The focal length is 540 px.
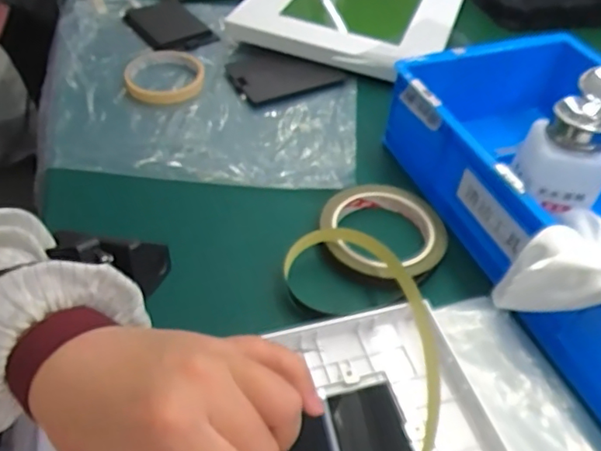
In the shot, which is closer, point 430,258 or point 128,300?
point 128,300

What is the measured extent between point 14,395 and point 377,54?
1.693 feet

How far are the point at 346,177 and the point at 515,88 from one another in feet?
0.661

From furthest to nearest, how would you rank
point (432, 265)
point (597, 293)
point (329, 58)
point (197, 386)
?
point (329, 58), point (432, 265), point (597, 293), point (197, 386)

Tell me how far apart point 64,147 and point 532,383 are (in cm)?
44.4

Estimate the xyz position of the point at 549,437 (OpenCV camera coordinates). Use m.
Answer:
(0.147, 0.125, 0.334)

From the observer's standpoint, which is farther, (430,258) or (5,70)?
(5,70)

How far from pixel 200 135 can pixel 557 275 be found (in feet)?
1.120

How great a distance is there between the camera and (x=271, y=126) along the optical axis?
55.5 cm

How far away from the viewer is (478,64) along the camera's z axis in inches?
20.45

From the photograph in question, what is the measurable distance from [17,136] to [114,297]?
2.795ft

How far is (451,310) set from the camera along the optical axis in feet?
1.306

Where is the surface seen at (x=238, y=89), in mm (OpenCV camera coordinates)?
(-68, -149, 590)

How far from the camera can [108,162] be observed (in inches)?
19.88

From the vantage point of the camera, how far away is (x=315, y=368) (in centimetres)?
35.7

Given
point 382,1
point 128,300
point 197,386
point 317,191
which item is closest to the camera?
point 197,386

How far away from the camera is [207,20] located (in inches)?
31.31

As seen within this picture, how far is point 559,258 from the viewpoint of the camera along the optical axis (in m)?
0.332

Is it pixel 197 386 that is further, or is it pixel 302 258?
pixel 302 258

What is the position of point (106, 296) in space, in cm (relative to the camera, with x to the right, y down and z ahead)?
(-9.3, 3.4, 26.0)

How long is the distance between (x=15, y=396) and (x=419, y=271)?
288 millimetres

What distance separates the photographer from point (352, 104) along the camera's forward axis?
58.7 cm

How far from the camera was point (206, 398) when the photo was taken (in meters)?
0.198
